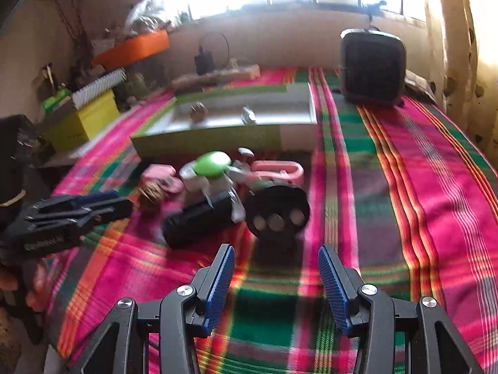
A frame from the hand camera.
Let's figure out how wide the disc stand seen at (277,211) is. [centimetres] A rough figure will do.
approx. 5cm
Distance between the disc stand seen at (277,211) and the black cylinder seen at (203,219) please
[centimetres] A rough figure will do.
approx. 6cm
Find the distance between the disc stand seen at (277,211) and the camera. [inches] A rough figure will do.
approx. 6in
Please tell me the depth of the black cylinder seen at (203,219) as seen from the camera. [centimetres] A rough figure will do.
approx. 15cm
